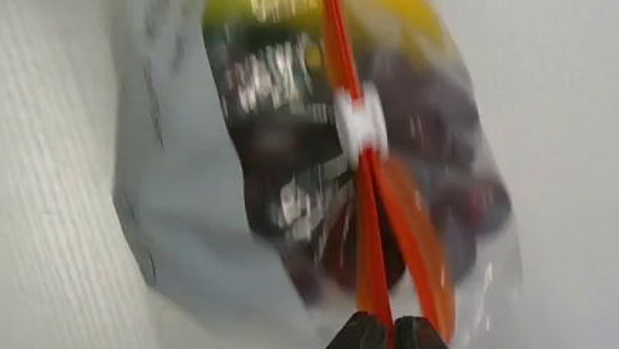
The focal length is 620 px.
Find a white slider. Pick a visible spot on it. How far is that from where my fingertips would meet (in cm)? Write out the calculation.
Where the fingertips would meet: at (389, 323), depth ≈ 14.9 cm
White slider: at (356, 114), depth ≈ 14.6 cm
Forward = object depth - fingertip depth = 14.6 - 14.9 = -0.3 cm
Right of the fingertips ≈ -0.8 cm
Down from the fingertips ≈ -5.0 cm
Distance = √(forward² + right² + down²) = √((-0.3)² + (-0.8)² + (-5.0)²) = 5.1 cm
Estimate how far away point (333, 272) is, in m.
0.155
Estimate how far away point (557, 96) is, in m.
0.398
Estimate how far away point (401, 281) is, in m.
0.147
